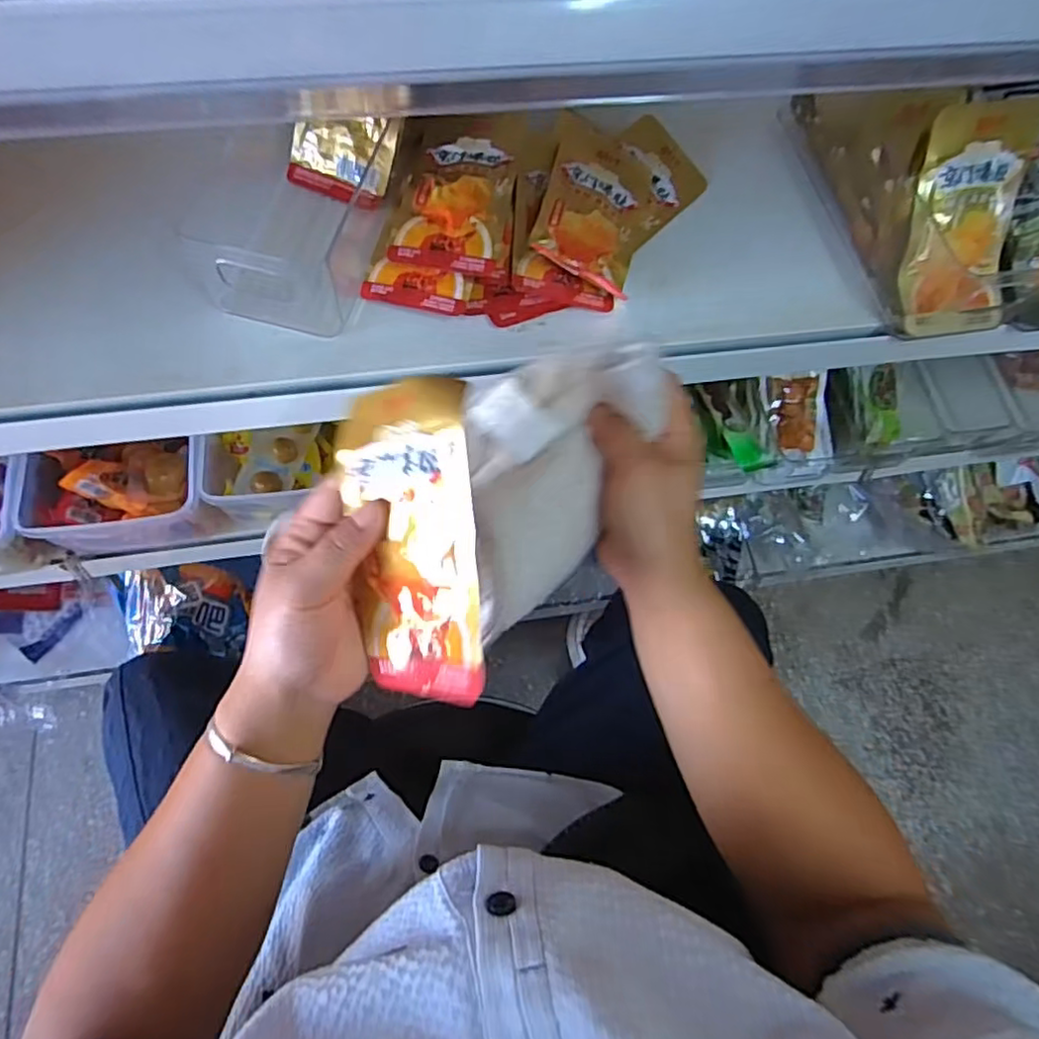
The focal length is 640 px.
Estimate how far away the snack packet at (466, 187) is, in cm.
47.6
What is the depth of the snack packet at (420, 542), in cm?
30.4
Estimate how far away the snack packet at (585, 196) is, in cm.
49.4
